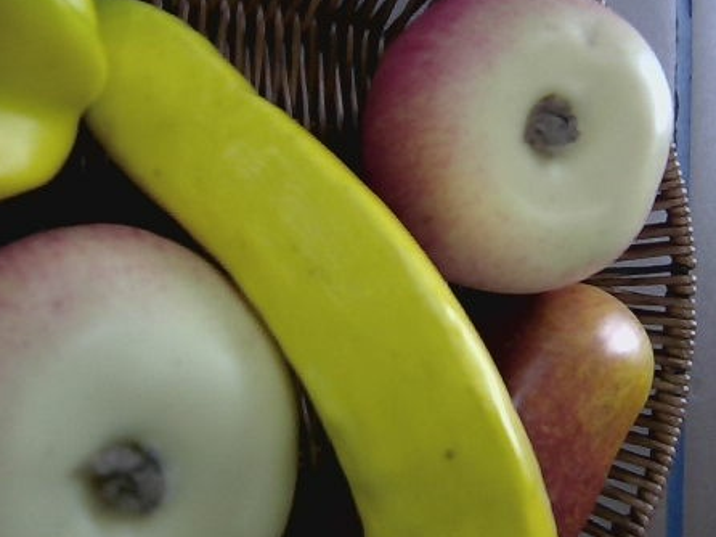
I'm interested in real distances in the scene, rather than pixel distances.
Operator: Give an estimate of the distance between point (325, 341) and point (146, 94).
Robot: Straight line: 5.7 cm.
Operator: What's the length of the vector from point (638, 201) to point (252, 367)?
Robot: approx 10.2 cm
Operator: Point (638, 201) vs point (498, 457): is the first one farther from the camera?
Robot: Yes.
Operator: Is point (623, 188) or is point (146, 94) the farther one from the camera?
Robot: The farther one is point (623, 188).
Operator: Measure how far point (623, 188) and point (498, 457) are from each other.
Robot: Around 7.6 cm, point to point.
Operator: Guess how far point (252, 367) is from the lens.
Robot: Somewhere near 13.4 cm.
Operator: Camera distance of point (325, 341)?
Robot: About 13.7 cm.
